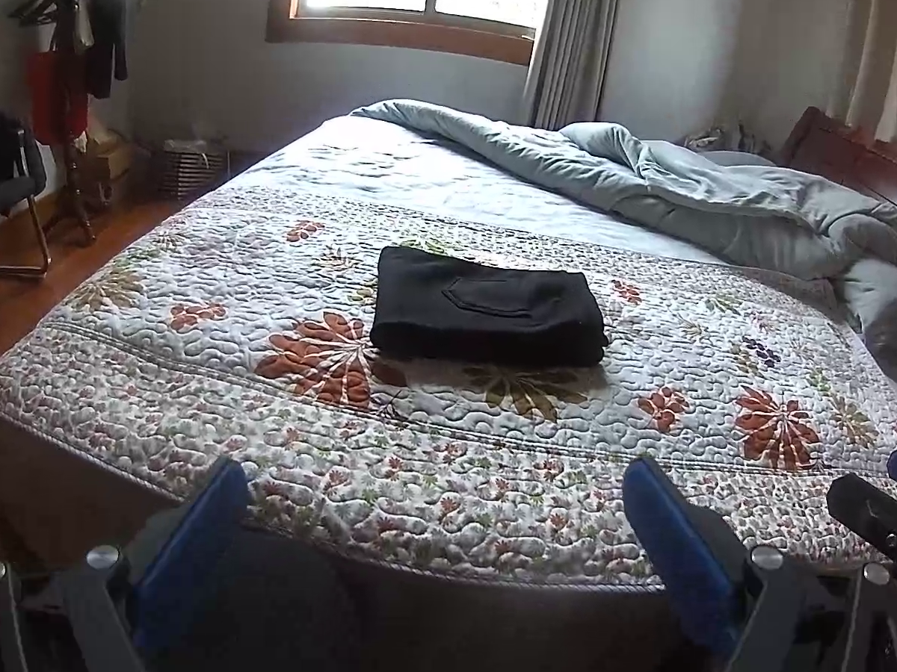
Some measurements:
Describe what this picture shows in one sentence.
A folded black garment with a pocket lies on a floral quilt at the end of a bed, with a bunched-up pale duvet behind it and gripper fingers with blue pads in the foreground.

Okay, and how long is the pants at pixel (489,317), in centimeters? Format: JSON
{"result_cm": 28.9}

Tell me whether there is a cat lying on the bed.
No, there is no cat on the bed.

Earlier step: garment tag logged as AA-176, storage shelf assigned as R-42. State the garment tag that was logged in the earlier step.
The garment tag was logged as AA-176.

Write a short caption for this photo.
Folded black garment on a floral quilt

